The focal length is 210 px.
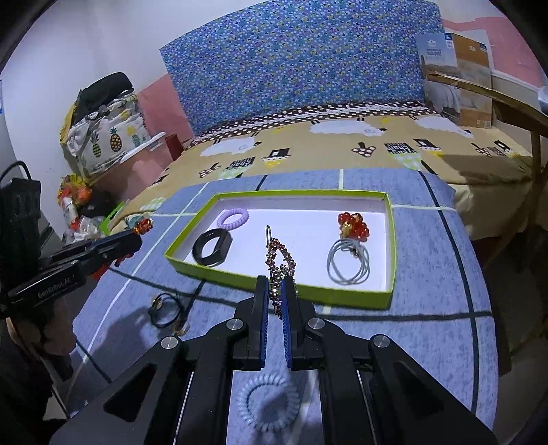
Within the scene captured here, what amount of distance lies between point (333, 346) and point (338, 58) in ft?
4.63

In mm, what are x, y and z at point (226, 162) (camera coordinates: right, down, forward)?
(-177, -258, 771)

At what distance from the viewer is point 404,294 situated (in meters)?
0.17

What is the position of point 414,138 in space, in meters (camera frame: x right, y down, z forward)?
(0.521, -0.334, 0.592)

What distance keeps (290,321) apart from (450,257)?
0.725 ft

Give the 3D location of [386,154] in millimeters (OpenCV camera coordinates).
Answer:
(342, -225, 536)

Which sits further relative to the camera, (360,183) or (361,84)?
(361,84)

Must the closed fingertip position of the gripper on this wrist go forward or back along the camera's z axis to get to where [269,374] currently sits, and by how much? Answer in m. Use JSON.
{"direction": "forward", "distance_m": 0.022}

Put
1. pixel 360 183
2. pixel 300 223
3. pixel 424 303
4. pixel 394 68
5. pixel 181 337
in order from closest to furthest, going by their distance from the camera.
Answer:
pixel 424 303 → pixel 181 337 → pixel 300 223 → pixel 360 183 → pixel 394 68

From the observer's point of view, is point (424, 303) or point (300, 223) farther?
point (300, 223)

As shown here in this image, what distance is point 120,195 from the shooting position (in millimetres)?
1001

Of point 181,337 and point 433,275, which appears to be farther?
point 181,337

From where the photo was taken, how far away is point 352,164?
533mm

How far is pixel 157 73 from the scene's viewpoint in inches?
42.74

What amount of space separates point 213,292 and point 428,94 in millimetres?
1493

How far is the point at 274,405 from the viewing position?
12.8cm

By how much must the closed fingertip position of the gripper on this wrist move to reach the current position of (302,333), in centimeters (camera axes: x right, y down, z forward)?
(1.1, 0.4, -5.4)

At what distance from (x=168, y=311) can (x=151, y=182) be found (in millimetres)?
1005

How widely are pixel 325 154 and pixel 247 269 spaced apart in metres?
0.51

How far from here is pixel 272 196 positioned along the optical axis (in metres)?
0.32

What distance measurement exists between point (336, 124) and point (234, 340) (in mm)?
1011

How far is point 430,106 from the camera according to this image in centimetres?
85.7

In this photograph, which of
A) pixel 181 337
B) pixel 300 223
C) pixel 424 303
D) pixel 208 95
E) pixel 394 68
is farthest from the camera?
pixel 208 95

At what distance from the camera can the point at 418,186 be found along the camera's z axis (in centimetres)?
28.3

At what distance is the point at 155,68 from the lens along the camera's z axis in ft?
3.47

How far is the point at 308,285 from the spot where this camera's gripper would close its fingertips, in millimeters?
58

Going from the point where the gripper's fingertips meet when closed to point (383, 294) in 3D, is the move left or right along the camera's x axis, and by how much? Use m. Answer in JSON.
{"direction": "right", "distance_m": 0.091}
